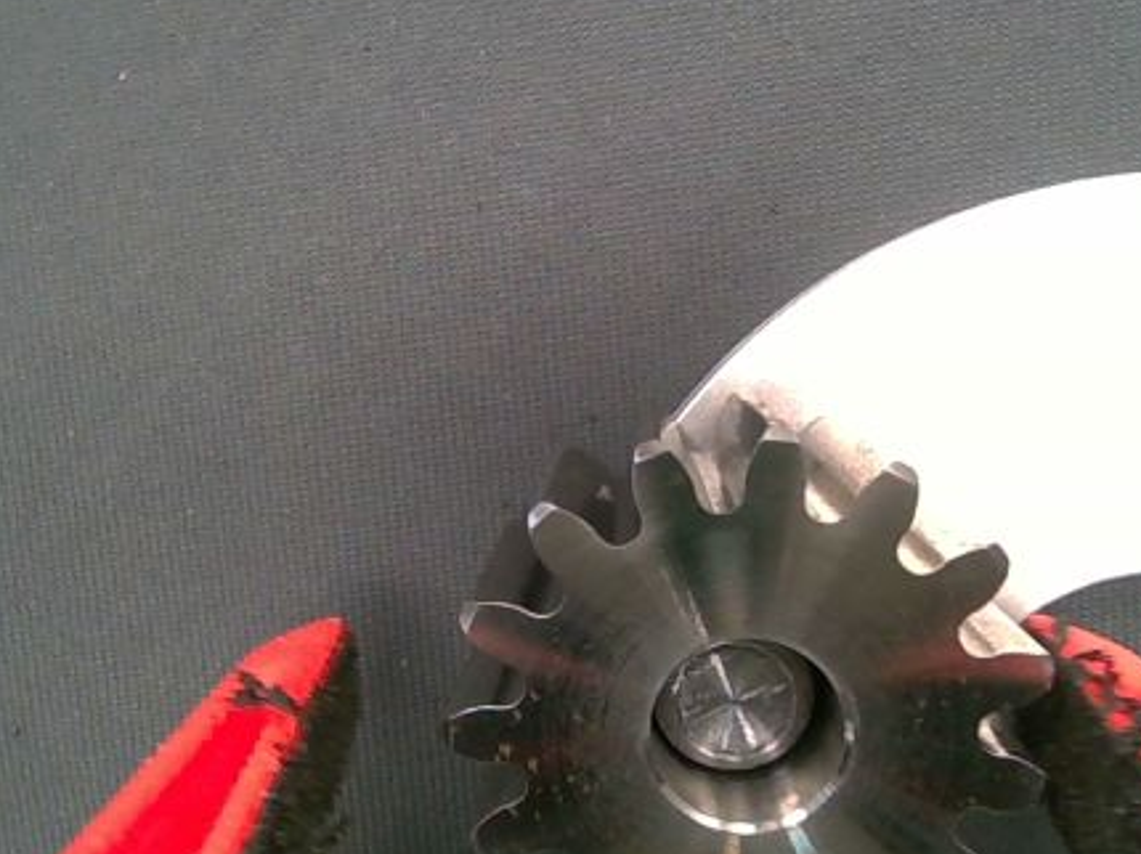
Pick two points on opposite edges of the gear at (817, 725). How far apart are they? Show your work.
Actual size ≈ 3.8 cm
Edge pixels: (524, 696), (1002, 744)
Size in pixels = sqrt((1002 - 524)^2 + (744 - 696)^2) = 480 px
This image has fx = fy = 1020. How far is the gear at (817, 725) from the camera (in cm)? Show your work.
Distance from the camera = focal length * actual size / size in pixels = 1020 * 3.8 / 480 = 8.1 cm
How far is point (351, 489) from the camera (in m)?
0.117
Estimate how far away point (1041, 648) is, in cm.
8.1
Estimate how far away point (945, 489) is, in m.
0.105
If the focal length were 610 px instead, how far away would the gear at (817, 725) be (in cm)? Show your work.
Distance from the camera = focal length * actual size / size in pixels = 610 * 3.8 / 480 = 4.8 cm
